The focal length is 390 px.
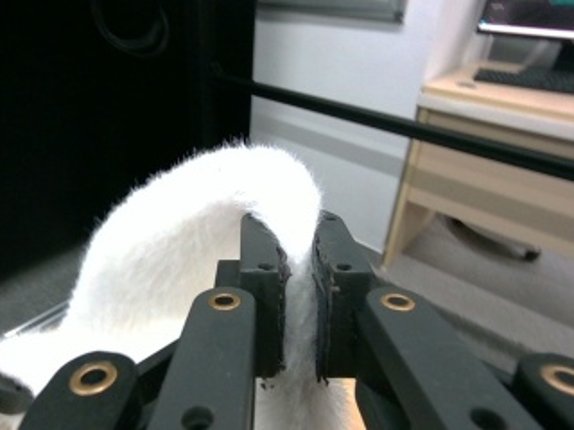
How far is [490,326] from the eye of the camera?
54.37 inches

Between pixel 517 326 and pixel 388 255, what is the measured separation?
1.591ft

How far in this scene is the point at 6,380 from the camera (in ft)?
0.604

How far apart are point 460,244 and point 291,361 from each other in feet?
6.077

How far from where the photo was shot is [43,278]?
1458mm

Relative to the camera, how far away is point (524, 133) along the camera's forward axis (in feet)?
3.661

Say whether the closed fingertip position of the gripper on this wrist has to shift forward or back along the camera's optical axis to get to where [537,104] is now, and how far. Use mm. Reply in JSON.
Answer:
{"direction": "forward", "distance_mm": 997}

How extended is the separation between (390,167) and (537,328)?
29.07 inches

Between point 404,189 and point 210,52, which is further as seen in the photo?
point 404,189

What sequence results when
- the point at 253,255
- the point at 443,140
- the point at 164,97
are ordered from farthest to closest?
the point at 164,97 → the point at 443,140 → the point at 253,255

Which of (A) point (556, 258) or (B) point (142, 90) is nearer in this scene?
(B) point (142, 90)

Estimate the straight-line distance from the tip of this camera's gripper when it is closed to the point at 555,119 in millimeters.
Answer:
1204

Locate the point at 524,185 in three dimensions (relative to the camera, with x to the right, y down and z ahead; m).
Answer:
(0.700, -0.088, 1.208)

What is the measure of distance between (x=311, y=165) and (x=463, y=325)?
808 millimetres

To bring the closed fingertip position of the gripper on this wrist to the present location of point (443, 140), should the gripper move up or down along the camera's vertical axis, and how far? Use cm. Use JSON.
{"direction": "up", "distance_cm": 18.5}

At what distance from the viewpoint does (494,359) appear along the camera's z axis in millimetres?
1275

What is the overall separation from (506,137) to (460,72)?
13.88 inches

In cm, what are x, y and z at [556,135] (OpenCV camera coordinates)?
(69.9, -20.8, 106.8)

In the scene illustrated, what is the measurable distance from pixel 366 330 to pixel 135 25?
1492 mm

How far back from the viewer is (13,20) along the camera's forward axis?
103.8 cm

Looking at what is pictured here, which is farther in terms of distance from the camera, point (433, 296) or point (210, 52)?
point (433, 296)

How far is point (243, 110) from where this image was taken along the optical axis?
1.349 m

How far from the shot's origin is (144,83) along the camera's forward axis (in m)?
1.454

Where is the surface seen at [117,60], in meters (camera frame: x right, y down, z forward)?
(-0.600, -0.549, 1.329)

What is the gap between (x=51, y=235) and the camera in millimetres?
1427

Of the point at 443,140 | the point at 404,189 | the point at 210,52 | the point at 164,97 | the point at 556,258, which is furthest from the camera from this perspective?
the point at 556,258

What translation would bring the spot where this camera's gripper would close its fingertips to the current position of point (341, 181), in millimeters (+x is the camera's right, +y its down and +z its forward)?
(213, -138, 1454)
